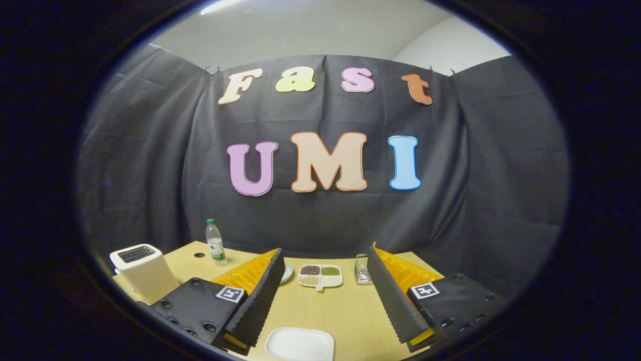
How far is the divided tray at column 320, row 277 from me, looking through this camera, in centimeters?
49.6 centimeters
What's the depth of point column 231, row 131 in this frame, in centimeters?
76.9 centimeters
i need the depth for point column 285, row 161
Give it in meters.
0.749 meters
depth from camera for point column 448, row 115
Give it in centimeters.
63.1 centimeters
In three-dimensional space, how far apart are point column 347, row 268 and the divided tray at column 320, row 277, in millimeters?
139 millimeters
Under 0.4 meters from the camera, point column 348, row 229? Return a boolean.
false
